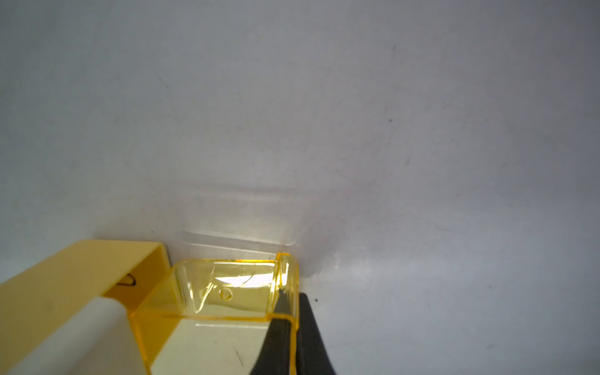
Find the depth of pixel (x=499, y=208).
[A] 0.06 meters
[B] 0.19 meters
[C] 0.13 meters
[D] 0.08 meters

[D] 0.08 meters

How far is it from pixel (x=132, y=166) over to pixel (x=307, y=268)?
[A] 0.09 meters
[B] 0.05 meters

[A] 0.09 meters

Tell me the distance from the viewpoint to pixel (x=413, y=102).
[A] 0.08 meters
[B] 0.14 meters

[A] 0.08 meters

